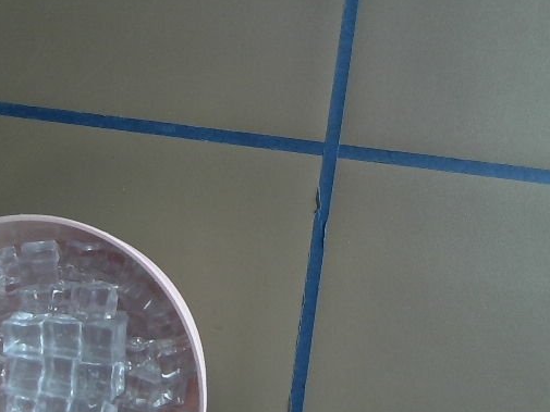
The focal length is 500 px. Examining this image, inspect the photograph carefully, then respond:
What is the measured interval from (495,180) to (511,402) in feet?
0.515

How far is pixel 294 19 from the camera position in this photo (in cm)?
37.2

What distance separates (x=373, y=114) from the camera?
367 mm

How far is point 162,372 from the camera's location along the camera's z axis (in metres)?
0.316

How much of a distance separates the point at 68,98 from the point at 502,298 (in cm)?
35.3

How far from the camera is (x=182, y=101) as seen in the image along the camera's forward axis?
1.234ft

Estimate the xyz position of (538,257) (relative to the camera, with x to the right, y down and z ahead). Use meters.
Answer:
(0.187, 0.036, 0.359)

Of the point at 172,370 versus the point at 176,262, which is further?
the point at 176,262

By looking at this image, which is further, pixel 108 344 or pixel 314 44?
pixel 314 44

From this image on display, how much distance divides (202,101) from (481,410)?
0.985 feet

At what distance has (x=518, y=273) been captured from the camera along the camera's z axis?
0.359 metres

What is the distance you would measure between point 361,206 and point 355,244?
2.8 centimetres

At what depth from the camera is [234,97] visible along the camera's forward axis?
37.4 cm

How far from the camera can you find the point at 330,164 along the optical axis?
36.9 cm

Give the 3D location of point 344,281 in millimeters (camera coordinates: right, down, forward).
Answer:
(50, 54, 367)

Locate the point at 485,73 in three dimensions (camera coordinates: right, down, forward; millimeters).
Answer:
(152, -96, 362)

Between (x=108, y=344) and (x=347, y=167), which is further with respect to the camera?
(x=347, y=167)

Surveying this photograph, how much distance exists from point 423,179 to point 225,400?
215 millimetres

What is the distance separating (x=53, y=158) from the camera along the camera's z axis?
1.253 ft

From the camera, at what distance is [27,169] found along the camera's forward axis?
15.09 inches

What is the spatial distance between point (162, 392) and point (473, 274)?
226 mm
